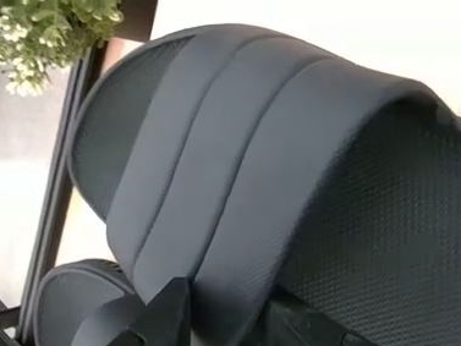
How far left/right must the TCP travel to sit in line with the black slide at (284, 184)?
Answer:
1.1 centimetres to the right, roughly.
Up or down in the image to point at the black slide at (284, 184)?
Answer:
It has to go up to point at the black slide at (284, 184).
